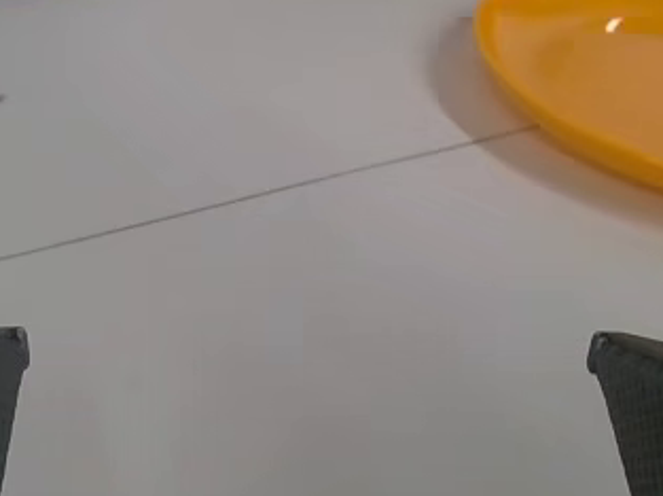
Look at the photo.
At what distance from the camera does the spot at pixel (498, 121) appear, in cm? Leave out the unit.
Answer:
32.8
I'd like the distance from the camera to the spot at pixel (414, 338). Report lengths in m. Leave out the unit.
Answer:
0.232
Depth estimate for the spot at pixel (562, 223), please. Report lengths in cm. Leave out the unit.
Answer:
28.5
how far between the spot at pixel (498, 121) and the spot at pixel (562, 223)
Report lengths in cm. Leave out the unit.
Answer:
6.0
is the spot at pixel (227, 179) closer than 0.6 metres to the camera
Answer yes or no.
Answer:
yes
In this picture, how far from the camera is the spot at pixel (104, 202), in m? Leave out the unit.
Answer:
0.266
